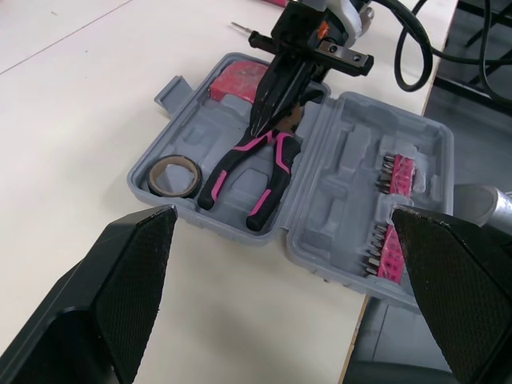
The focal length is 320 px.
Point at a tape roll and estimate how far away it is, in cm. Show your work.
Location: (180, 160)
Opposite edges: (148, 175), (202, 177)
Apparent size = √((202 − 148)² + (177 − 175)²) = 54 px
Real size ≈ 4.2 cm
Depth = focal length × real size ÷ apparent size = 320 × 4.2 ÷ 54 = 24.9 cm
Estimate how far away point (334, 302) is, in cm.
21.5
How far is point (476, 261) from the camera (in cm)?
6.3
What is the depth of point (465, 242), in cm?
6.8
